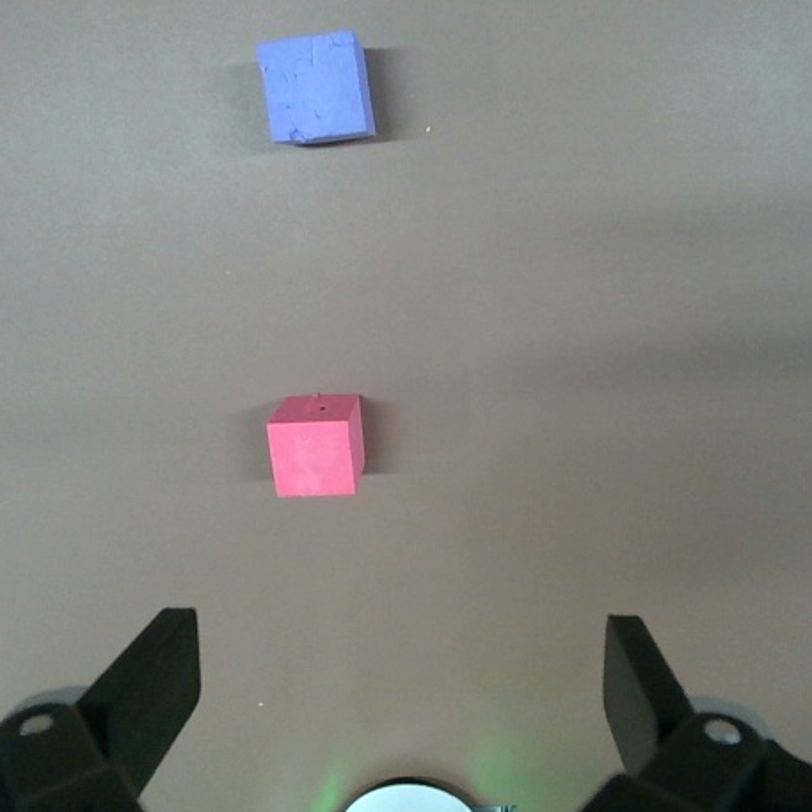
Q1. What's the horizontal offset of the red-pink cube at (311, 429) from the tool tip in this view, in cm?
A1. 9 cm left

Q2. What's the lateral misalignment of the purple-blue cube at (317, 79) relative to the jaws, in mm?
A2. 71 mm left

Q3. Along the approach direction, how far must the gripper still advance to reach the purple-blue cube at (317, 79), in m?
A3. ~0.28 m

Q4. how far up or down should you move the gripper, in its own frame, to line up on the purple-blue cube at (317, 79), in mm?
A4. 234 mm up

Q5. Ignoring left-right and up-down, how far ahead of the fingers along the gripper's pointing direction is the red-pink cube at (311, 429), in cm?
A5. ~34 cm

